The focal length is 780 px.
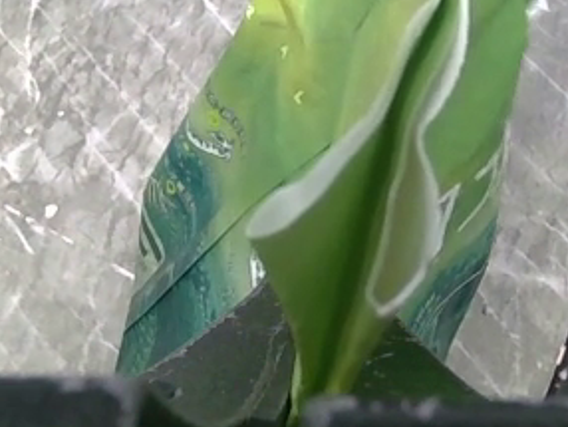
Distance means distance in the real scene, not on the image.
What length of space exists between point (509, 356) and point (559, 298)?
0.042m

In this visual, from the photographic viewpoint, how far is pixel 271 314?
4.05 inches

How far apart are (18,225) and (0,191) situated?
0.022 meters

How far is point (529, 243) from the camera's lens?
0.397m

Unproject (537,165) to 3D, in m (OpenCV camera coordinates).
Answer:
(0.140, -0.026, 0.417)

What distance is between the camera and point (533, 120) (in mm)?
430

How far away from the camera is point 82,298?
0.379 metres

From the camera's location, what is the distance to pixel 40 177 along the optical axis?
406mm

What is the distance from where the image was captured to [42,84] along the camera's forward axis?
42.9 centimetres

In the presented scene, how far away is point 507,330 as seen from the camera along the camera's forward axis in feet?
1.237

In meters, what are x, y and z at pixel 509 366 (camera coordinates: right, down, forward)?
(0.109, 0.073, 0.370)

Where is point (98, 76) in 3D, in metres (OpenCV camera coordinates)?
(-0.101, -0.076, 0.433)

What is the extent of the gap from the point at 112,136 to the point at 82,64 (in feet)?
0.164

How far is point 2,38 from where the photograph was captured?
0.441 meters

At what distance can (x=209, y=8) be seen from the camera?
1.495 feet

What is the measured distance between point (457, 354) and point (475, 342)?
0.011 m
